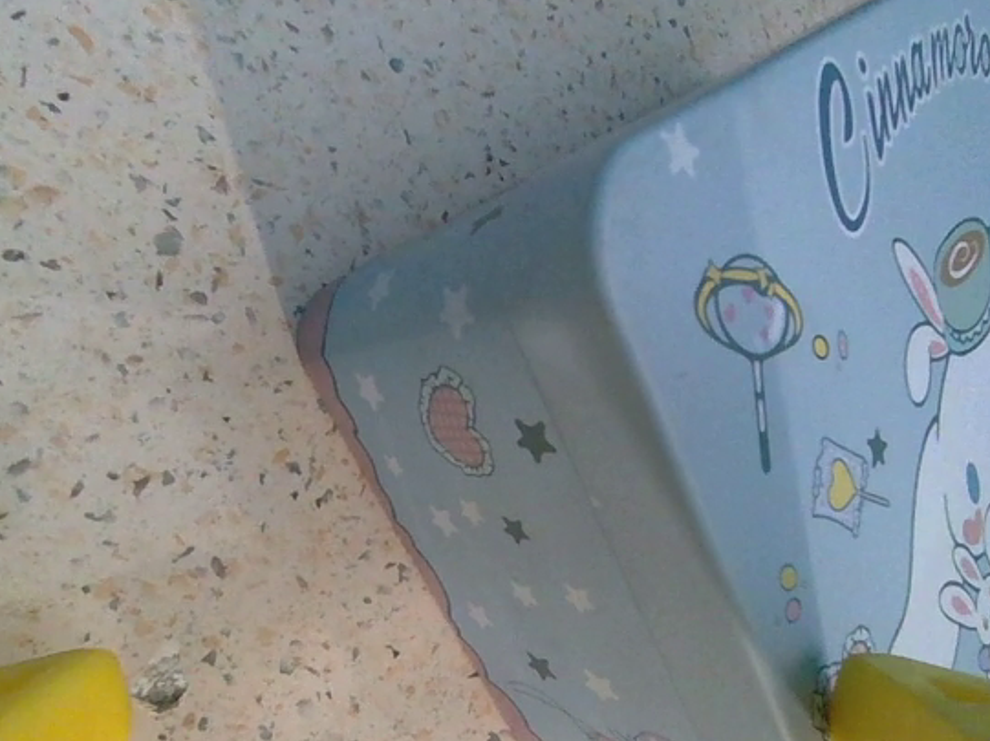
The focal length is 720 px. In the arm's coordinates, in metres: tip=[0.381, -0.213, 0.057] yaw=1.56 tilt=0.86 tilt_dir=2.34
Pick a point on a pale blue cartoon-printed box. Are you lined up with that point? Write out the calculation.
Pale blue cartoon-printed box: pixel (694, 412)
Going straight down, the gripper lands at: (314, 634)
Gap right in the picture ≈ 0.007 m
Gap up in the picture ≈ 0.035 m
Picture right, in the arm's axes = (cos(yaw), sin(yaw)) = (cos(1.56), sin(1.56)) = (0.011, 1.000)
Picture up, in the arm's axes = (-sin(yaw), cos(yaw)) = (-1.000, 0.011)
Move = gap right × picture right + gap up × picture up = 0.007 × (0.011, 1.000) + 0.035 × (-1.000, 0.011) = (-0.035, 0.007) m
Goal = tip + move = (0.381, -0.213) + (-0.035, 0.007) = (0.346, -0.206) m
Length of the move = √((-0.035)² + 0.007²) = 0.036 m
Lined up (within 0.02 m)? 0.036 ≥ 0.02, so no
